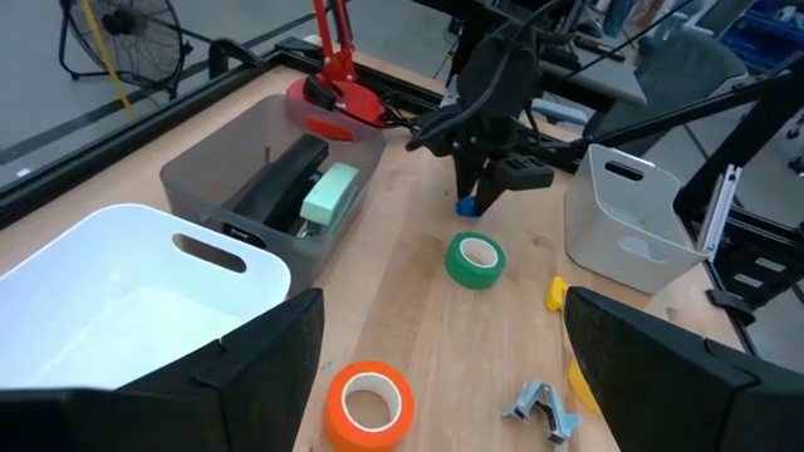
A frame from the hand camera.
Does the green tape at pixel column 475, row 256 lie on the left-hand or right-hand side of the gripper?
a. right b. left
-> a
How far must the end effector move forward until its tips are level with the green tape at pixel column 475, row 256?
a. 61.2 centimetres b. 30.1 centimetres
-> b
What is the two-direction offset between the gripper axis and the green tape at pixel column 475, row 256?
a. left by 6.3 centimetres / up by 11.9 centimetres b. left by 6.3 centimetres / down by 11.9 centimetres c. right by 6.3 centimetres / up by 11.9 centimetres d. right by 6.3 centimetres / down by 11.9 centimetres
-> d
